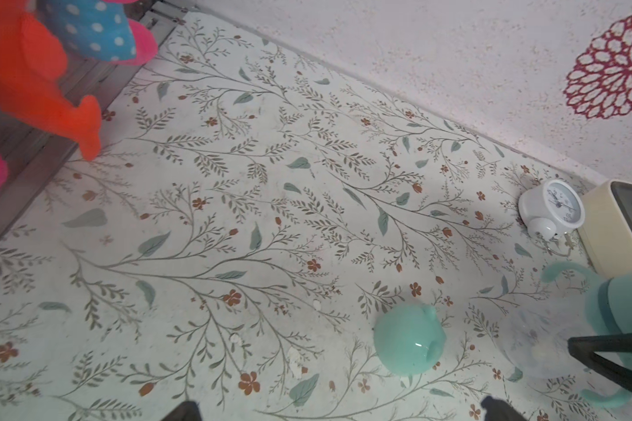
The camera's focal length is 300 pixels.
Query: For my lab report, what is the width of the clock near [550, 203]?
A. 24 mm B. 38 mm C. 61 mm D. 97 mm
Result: D. 97 mm
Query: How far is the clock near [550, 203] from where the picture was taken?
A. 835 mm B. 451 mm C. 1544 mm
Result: B. 451 mm
